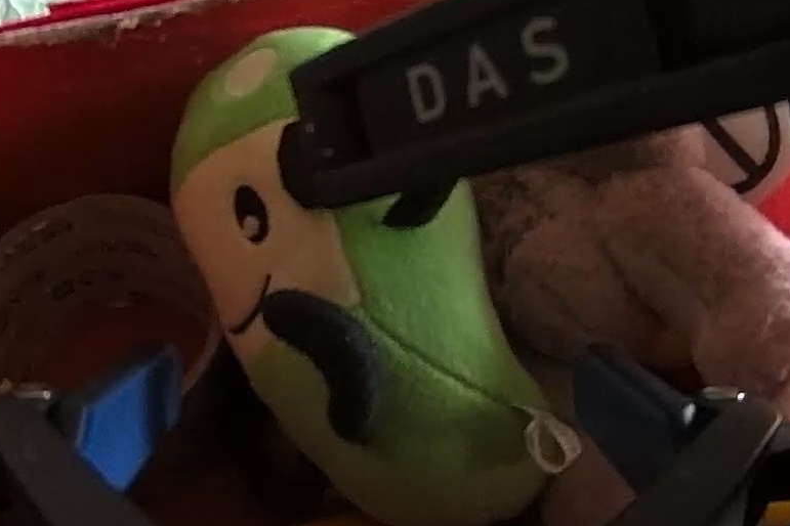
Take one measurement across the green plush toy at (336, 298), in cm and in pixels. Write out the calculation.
Real size ≈ 6.0 cm
Opposite edges: (231, 345), (478, 236)
Apparent size = sqrt((478 - 231)^2 + (345 - 236)^2) = 270 px
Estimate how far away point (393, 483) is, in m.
0.15
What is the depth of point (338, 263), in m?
0.15
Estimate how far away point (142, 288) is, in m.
0.25
